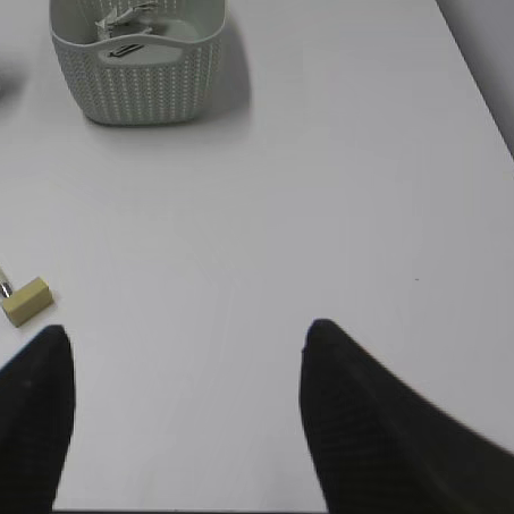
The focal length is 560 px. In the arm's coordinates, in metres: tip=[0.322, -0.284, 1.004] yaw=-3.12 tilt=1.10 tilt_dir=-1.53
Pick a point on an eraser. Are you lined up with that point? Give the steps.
Eraser: pixel (26, 301)
Where the gripper would land, going straight down: below the image
Error right in the image ≈ -0.111 m
Error up in the image ≈ 0.151 m
Image right, in the arm's axes = (cos(yaw), sin(yaw)) = (cos(-3.12), sin(-3.12)) = (-1.000, -0.022)
Image up, in the arm's axes = (-sin(yaw), cos(yaw)) = (0.022, -1.000)
Move = error right · image right + error up · image up = -0.111 · (-1.000, -0.022) + 0.151 · (0.022, -1.000) = (0.114, -0.149) m
Goal = tip + move = (0.322, -0.284) + (0.114, -0.149) = (0.436, -0.433) m
Distance to move = √(0.114² + (-0.149)²) = 0.188 m
Lined up (within 0.02 m)? 0.188 ≥ 0.02, so no
